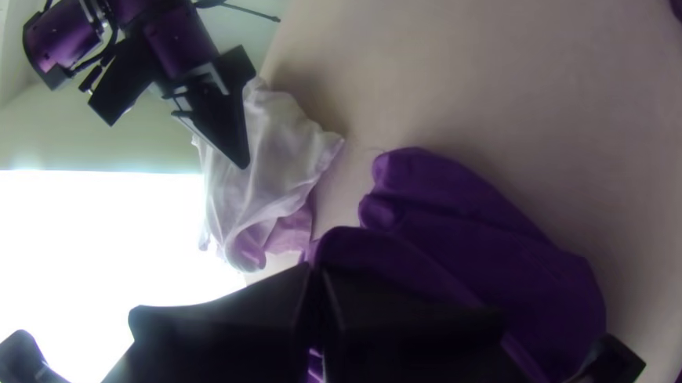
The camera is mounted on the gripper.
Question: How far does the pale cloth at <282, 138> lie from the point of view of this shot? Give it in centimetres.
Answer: Around 31.0 centimetres.

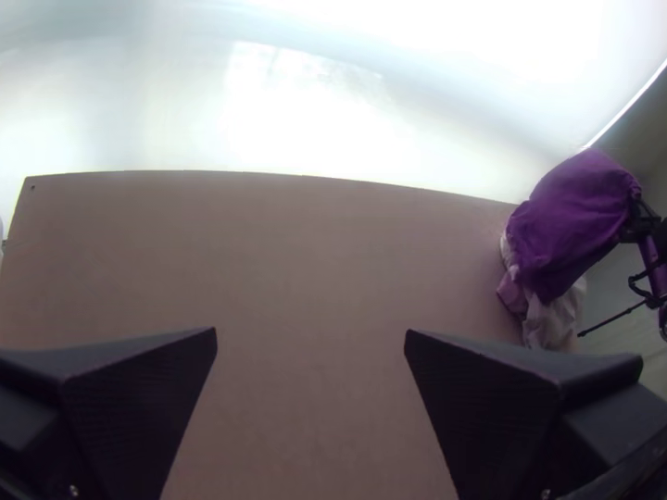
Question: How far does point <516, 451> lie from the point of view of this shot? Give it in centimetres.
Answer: Around 5.0 centimetres.

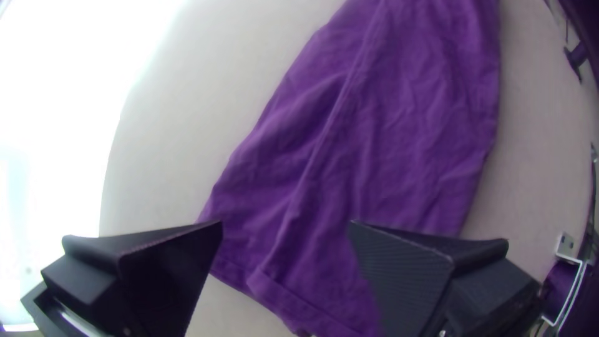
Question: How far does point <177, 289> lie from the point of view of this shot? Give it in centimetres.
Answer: Around 6.4 centimetres.

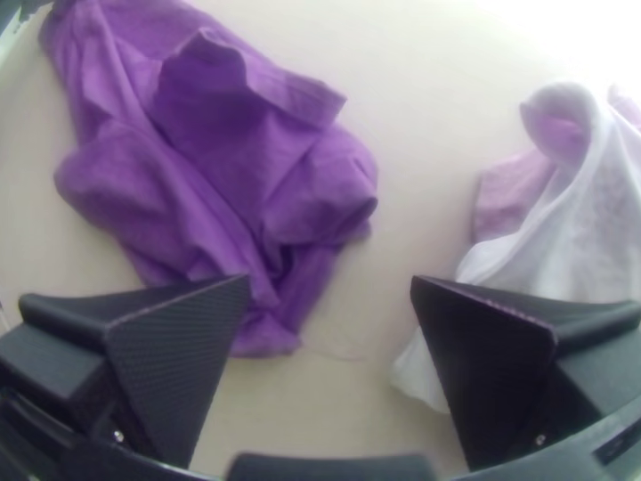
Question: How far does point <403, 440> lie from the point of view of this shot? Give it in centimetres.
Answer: Around 19.2 centimetres.

